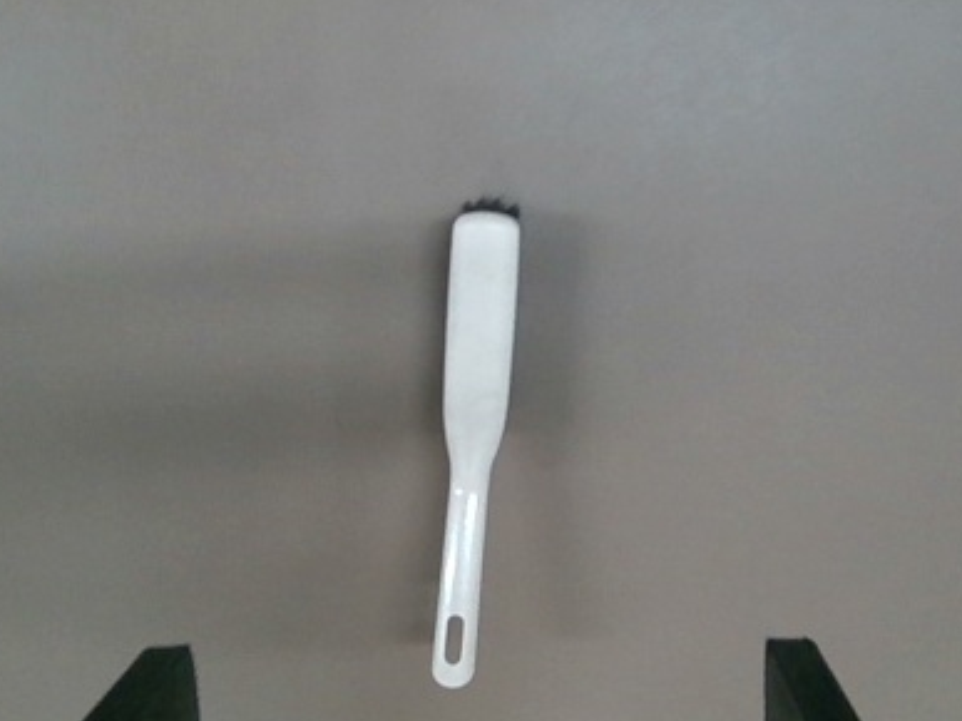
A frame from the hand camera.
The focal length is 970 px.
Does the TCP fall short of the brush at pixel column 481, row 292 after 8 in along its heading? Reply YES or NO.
YES
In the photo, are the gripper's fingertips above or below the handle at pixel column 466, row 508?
Below
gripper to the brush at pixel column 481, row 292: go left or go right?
Left
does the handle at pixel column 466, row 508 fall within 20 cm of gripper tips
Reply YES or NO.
NO
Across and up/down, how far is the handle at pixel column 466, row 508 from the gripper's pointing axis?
Left 1.3 in / down 4.1 in
